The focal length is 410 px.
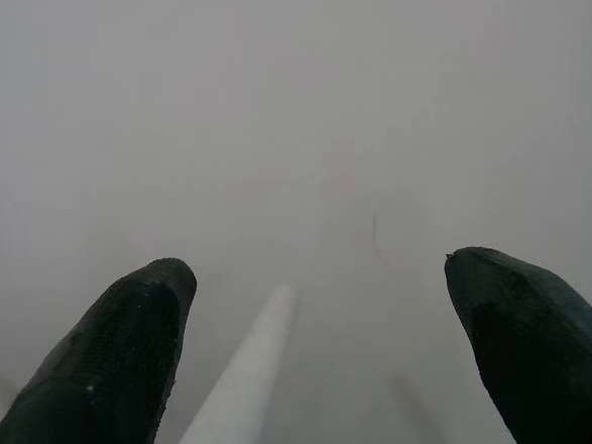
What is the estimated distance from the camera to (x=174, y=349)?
8.0cm

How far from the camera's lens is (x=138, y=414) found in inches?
2.64

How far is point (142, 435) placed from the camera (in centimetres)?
6.7

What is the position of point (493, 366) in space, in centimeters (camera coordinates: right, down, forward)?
(3.9, 2.8, 8.1)

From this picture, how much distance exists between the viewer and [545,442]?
0.225 ft

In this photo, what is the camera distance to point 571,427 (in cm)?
6.3

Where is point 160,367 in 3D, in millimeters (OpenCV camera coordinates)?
(-24, 26, 74)

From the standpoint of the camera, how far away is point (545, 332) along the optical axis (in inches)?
2.63

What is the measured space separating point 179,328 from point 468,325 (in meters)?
0.062

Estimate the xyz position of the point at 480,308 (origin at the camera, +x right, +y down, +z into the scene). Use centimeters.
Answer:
(3.7, 1.7, 8.3)

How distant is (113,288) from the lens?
0.082m

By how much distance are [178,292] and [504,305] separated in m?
0.063

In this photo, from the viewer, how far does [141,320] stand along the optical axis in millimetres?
76

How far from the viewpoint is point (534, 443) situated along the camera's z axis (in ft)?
0.235
